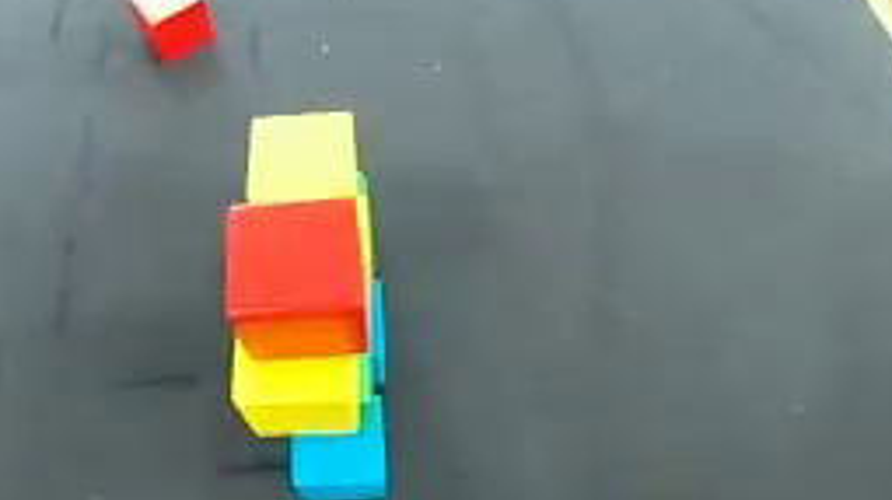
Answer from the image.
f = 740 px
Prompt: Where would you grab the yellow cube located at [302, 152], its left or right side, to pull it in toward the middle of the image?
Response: Right.

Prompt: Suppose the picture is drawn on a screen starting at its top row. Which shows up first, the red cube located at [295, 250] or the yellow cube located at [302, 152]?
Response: The yellow cube.

